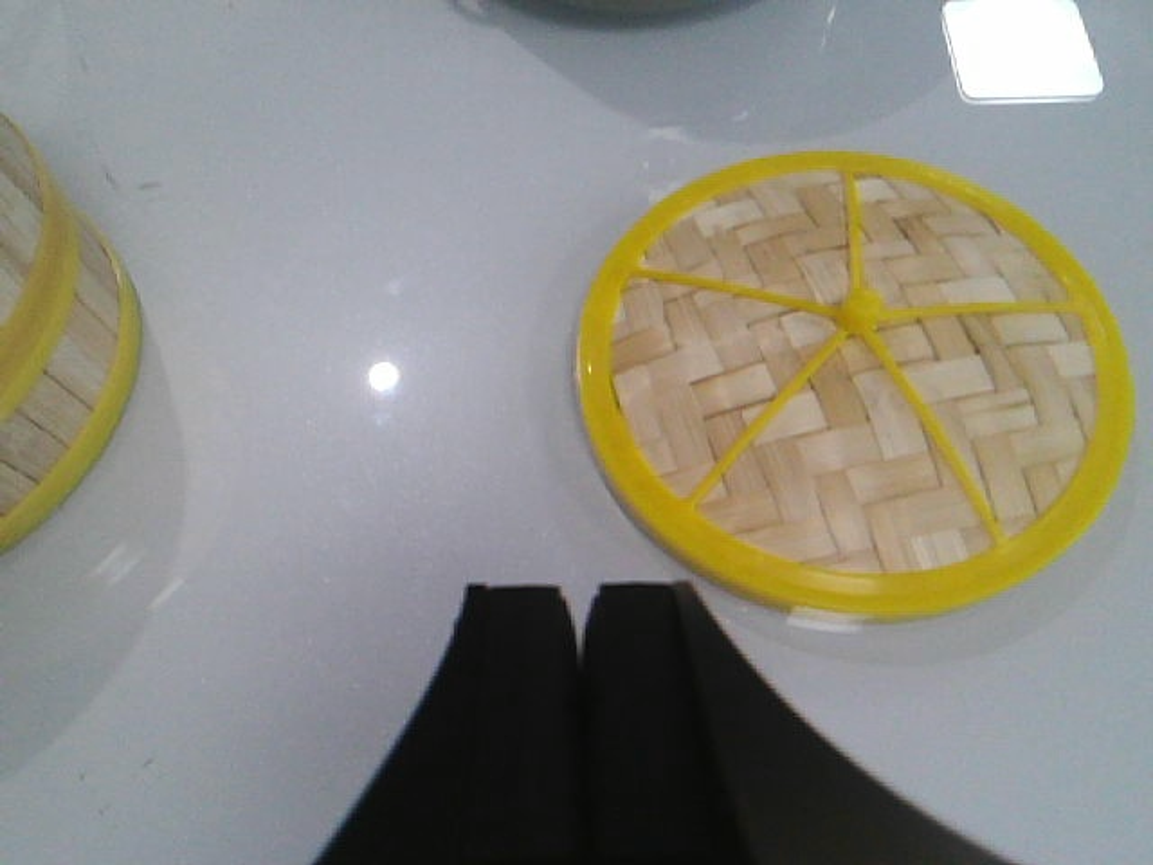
From the image, the width of the woven lid at pixel [858, 391] is estimated at 21 cm.
The camera sees the woven lid at pixel [858, 391] at a depth of 34 cm.
